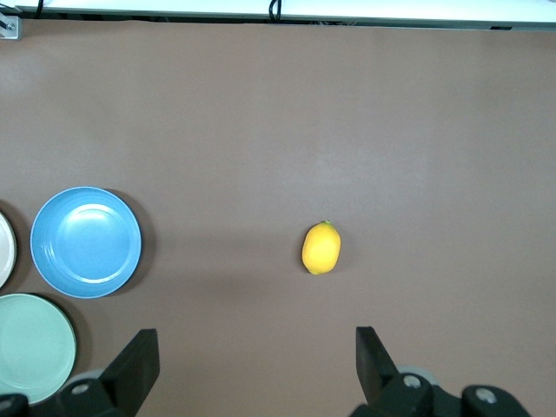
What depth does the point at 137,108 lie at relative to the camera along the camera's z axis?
60.2 centimetres

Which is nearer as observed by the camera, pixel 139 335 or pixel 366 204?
pixel 139 335

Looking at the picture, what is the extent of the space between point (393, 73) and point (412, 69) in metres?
0.03

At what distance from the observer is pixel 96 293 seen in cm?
59.1

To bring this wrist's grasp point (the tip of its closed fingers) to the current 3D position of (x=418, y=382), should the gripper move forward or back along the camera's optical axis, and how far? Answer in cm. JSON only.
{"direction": "back", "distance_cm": 6.1}

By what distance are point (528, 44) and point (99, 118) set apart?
2.531ft

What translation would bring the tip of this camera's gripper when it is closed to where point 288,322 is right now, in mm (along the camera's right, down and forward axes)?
(26, 141, 434)

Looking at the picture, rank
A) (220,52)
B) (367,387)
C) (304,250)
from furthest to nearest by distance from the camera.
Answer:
1. (220,52)
2. (304,250)
3. (367,387)

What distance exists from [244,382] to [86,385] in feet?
1.83

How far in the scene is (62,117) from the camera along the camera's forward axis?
1.988ft

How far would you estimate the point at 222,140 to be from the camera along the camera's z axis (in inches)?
23.55

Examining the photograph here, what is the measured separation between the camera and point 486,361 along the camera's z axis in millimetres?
589

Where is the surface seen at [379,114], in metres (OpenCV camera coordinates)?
(0.174, -0.169, 0.590)

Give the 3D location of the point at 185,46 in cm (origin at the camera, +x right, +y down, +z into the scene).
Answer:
(-17.0, -29.3, 59.9)

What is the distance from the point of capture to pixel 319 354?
59.6 centimetres

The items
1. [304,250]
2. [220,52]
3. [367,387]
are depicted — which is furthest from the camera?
[220,52]

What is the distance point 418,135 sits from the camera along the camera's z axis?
58.9 centimetres

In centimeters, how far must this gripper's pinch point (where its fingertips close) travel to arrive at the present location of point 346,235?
44.9

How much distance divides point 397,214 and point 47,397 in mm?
697

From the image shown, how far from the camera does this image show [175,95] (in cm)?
60.0

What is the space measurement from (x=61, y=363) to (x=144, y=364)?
616 millimetres

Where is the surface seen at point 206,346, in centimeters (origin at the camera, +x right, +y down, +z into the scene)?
(-13.3, 24.5, 60.2)

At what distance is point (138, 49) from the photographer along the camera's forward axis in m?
0.60

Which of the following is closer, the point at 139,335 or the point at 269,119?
the point at 139,335

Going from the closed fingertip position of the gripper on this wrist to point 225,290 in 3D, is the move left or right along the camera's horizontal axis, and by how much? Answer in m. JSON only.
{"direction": "left", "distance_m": 0.087}

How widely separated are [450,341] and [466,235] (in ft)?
0.62

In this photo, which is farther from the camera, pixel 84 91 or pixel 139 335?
pixel 84 91
